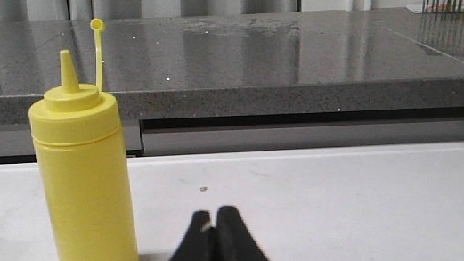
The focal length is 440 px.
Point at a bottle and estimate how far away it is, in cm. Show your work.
Pixel: (76, 123)
Endpoints: (44, 185), (126, 169)
Apparent span = √((126 − 44)² + (185 − 169)²) = 84 px
Real span ≈ 5.9 cm
Depth = focal length × real span / apparent span = 440 × 5.9 / 84 = 30.9 cm
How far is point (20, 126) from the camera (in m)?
0.59
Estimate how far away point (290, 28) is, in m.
0.92
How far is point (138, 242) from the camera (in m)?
0.43
